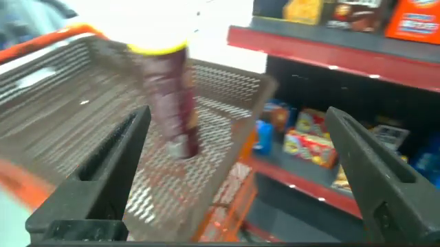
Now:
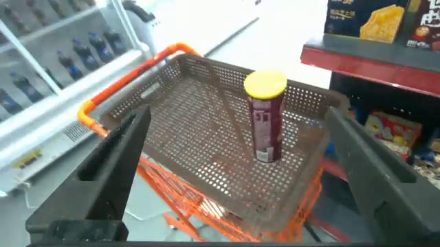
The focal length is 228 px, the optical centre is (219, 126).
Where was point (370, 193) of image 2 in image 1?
on the gripper
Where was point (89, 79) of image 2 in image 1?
out of view
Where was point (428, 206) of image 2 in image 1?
on the gripper
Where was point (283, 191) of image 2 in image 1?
[199, 198]
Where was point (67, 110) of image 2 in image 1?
out of view
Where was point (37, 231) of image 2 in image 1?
on the gripper
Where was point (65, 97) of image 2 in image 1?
out of view
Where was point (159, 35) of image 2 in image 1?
hidden
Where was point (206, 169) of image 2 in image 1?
hidden
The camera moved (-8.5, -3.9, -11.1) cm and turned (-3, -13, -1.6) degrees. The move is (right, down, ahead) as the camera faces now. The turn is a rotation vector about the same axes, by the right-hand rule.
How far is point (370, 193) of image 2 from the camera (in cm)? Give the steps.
Match in image 1: it moves with the camera, so can't triangulate
Estimated depth ≈ 8.8 cm
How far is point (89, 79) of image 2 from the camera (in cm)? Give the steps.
Match in image 1: out of view, so can't triangulate
Estimated depth ≈ 154.2 cm
